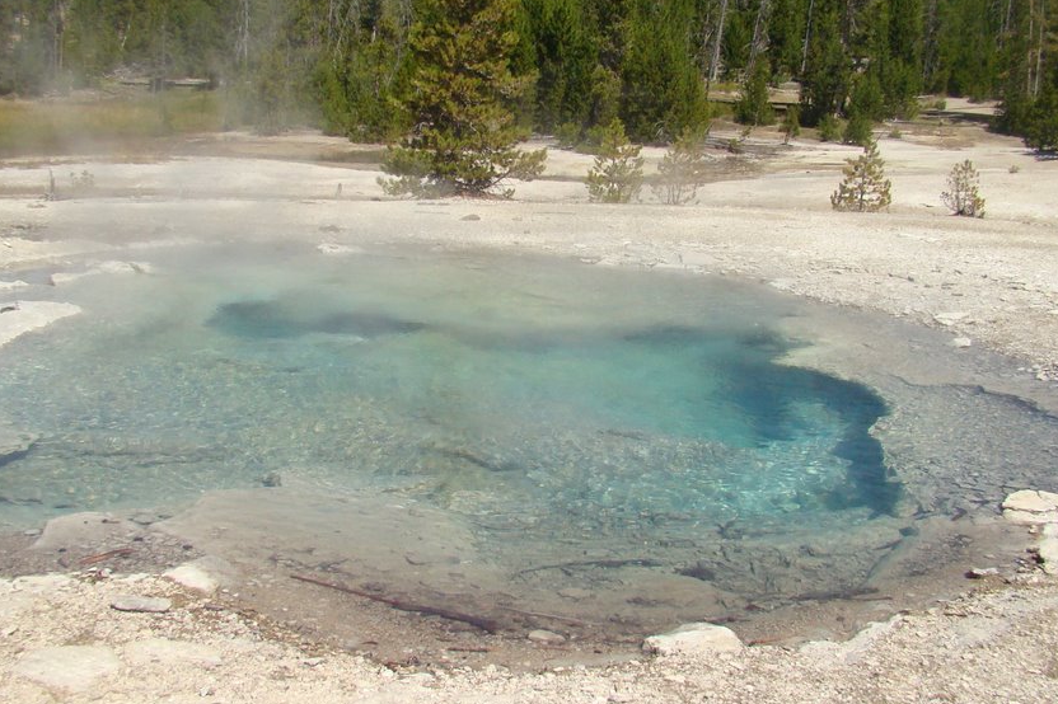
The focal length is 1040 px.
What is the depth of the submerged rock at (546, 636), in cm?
368.4
